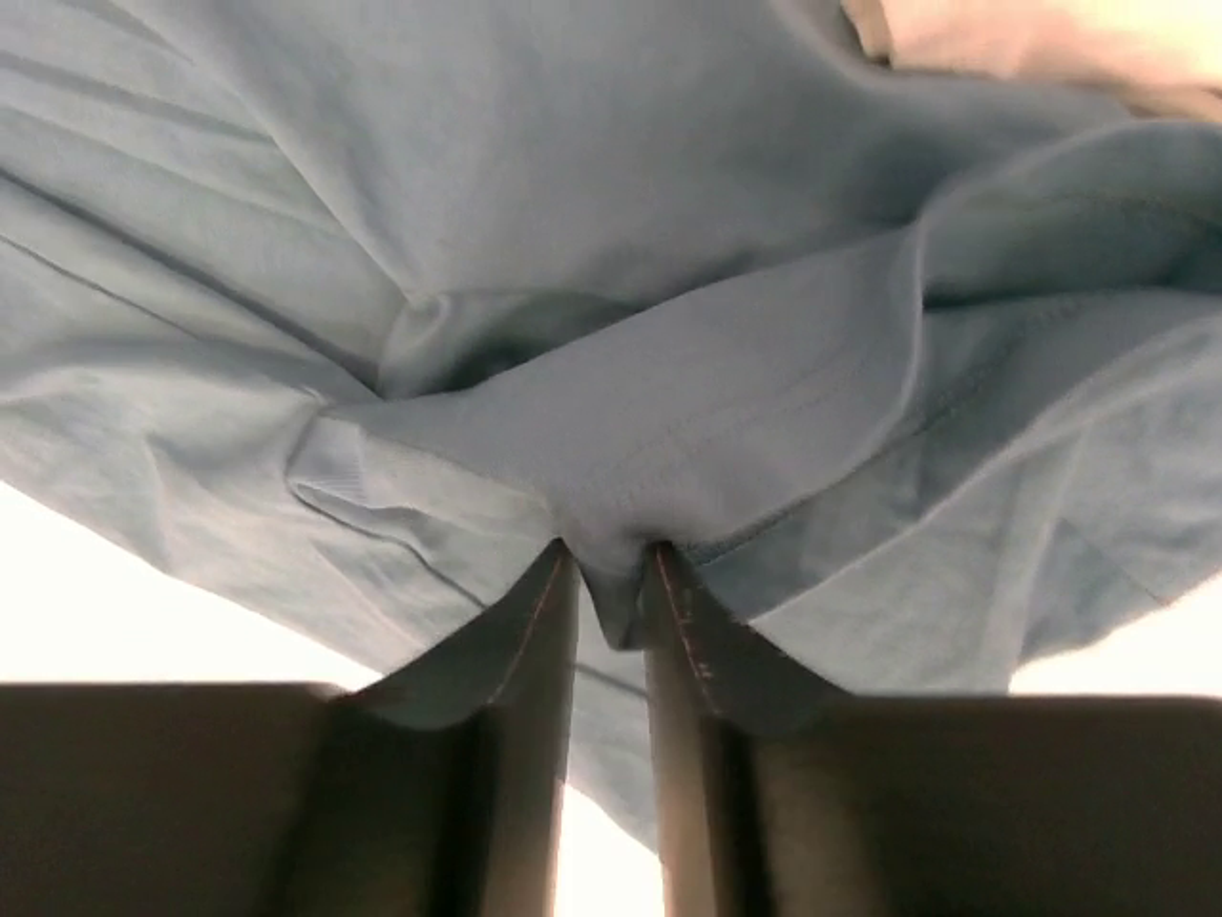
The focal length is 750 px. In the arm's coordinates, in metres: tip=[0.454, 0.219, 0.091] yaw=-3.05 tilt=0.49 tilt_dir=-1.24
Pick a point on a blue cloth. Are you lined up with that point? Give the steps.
Blue cloth: pixel (392, 295)
Spot straight below the gripper: (606, 556)
Error right in the image ≈ -0.071 m
Error up in the image ≈ 0.039 m
Image right, in the arm's axes = (cos(yaw), sin(yaw)) = (cos(-3.05), sin(-3.05)) = (-0.996, -0.091)
Image up, in the arm's axes = (-sin(yaw), cos(yaw)) = (0.091, -0.996)
Move = error right * image right + error up * image up = -0.071 * (-0.996, -0.091) + 0.039 * (0.091, -0.996) = (0.074, -0.032) m
Target = tip + move = (0.454, 0.219) + (0.074, -0.032) = (0.528, 0.187) m
Distance to move = sqrt(0.074^2 + (-0.032)^2) = 0.081 m
Lined up (within 0.02 m)? 0.081 >= 0.02, so no
